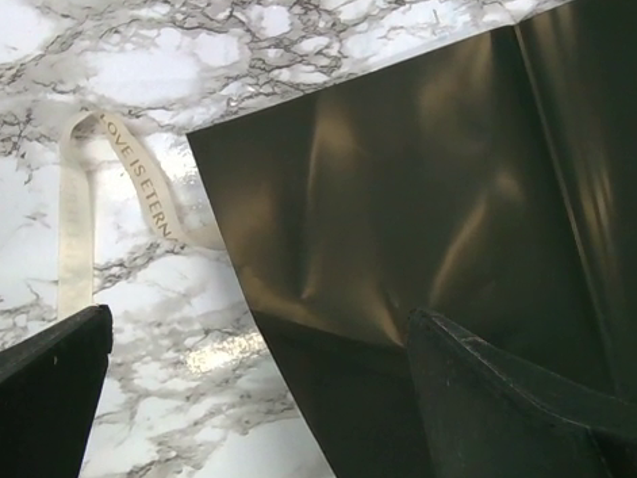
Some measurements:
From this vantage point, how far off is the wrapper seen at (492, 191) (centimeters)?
39.8 centimeters
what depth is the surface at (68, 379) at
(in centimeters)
11.7 centimeters
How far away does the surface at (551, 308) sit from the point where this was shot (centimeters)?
41.6 centimeters
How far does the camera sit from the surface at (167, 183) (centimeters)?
37.9 centimeters
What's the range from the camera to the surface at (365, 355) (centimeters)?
38.3 centimeters
